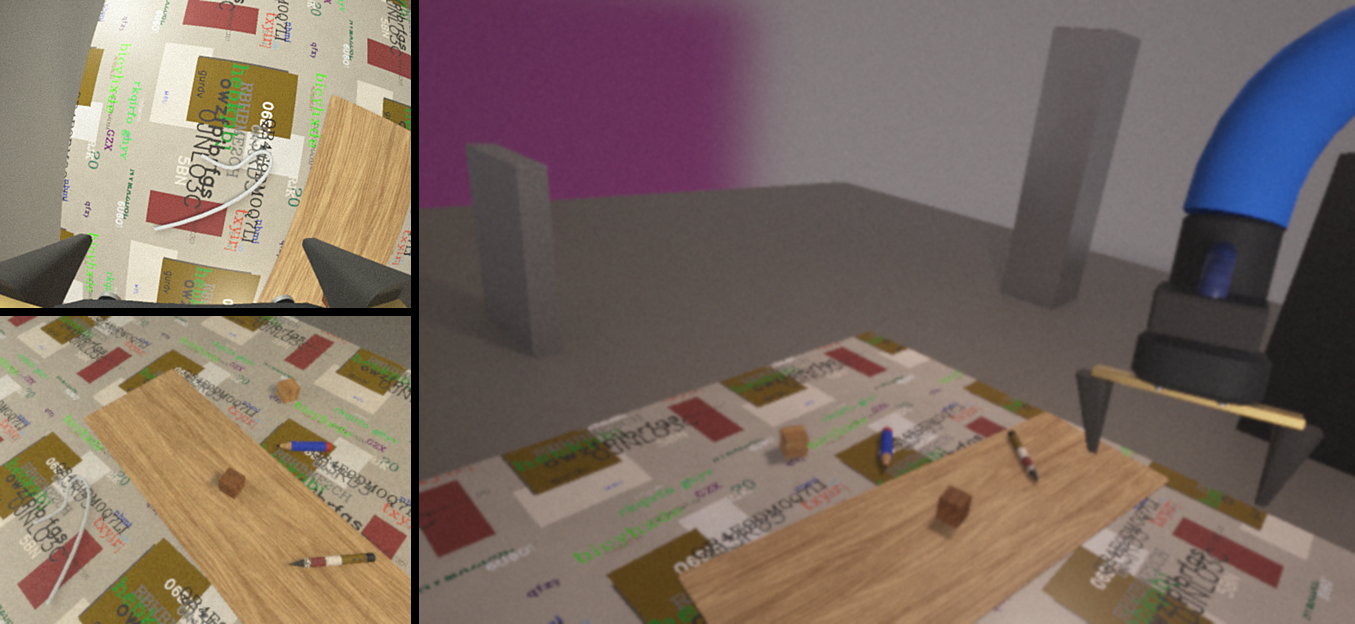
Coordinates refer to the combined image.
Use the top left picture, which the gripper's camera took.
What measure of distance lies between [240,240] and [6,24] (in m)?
1.754

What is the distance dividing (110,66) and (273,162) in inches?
11.25

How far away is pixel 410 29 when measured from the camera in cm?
34.1

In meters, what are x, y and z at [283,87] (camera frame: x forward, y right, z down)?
(0.356, 0.112, -0.095)

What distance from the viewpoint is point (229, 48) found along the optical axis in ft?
1.181

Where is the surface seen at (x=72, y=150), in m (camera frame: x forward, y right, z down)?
(0.373, -0.210, -0.005)

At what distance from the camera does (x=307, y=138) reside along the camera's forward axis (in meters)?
0.354

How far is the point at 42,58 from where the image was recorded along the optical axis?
3.648 ft

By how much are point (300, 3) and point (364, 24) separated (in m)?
0.118

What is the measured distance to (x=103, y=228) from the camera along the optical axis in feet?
1.213

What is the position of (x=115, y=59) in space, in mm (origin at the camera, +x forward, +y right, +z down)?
(370, -139, -147)

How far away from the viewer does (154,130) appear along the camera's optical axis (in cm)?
36.6

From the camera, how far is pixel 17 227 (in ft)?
3.667

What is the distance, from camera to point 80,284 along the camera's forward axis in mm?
372

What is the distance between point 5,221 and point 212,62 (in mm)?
1457

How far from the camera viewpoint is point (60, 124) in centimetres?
110.1
